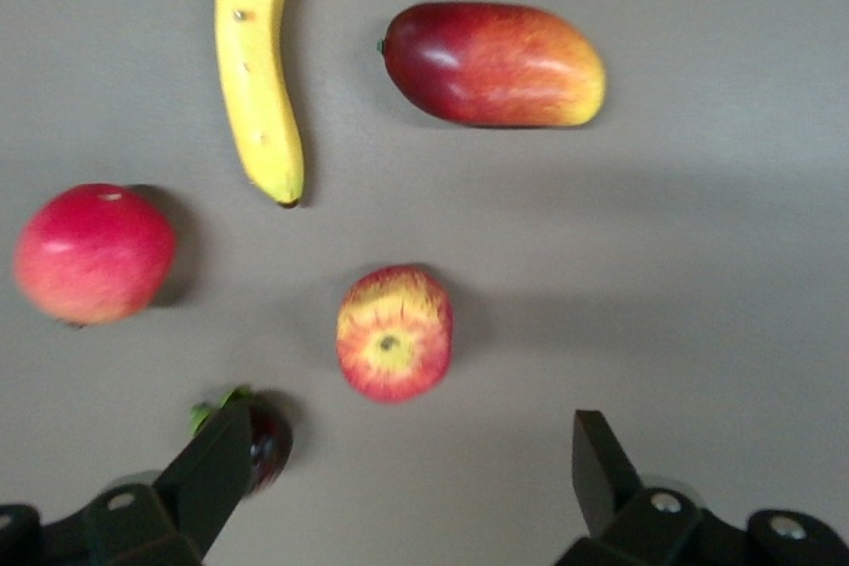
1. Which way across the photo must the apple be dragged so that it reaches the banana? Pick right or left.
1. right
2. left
2. left
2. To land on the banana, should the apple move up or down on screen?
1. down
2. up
2. up
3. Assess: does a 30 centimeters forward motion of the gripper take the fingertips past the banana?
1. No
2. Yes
2. Yes
